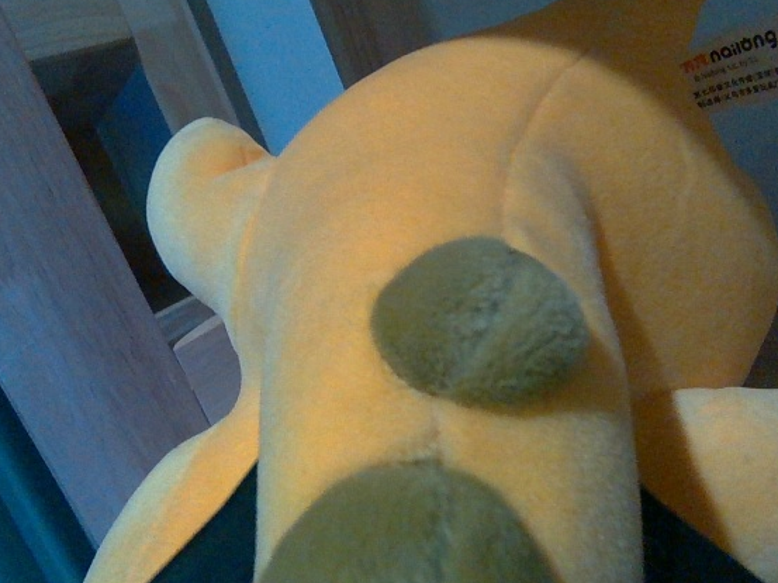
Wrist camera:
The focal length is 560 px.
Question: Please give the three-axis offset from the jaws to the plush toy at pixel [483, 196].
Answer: 0.7cm right, 4.0cm up and 0.7cm back.

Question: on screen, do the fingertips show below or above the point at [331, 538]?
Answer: Above.

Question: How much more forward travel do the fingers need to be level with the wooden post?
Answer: 13.4cm.

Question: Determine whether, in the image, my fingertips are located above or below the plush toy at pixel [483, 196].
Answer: Below.

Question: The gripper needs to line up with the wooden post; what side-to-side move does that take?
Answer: 15.7cm left.

